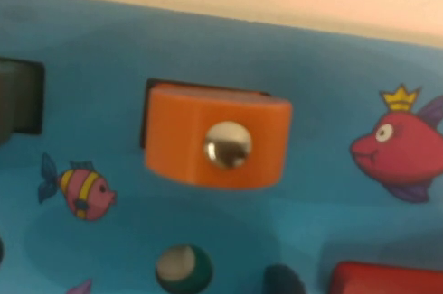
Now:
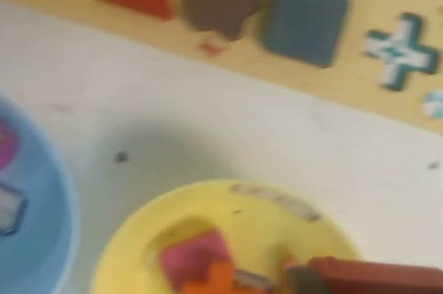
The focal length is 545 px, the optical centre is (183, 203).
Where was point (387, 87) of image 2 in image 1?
out of view
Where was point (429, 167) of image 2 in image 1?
out of view
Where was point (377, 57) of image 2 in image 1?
out of view
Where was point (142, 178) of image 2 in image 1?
out of view
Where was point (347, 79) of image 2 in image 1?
out of view
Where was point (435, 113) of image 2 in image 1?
out of view
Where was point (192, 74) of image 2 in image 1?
out of view
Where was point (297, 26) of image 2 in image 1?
out of view
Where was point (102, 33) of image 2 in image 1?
out of view
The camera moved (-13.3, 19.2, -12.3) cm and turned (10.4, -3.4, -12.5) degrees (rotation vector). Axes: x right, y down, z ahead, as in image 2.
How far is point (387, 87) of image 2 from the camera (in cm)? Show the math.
Match in image 1: out of view, so can't triangulate
Depth by eye ≈ 25.7 cm
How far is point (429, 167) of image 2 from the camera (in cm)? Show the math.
Match in image 1: out of view, so can't triangulate
Depth by eye ≈ 26.1 cm
